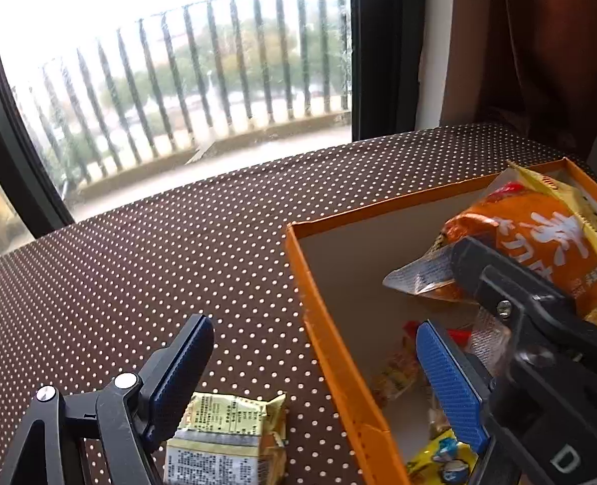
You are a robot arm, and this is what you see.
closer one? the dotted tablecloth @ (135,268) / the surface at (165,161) the dotted tablecloth @ (135,268)
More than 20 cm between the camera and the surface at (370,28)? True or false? true
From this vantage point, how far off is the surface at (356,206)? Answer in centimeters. 37.0 cm
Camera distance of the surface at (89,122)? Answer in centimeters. 44.0 cm
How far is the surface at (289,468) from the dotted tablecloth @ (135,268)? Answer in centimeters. 27.3 cm
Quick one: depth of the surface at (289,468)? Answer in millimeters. 185 mm
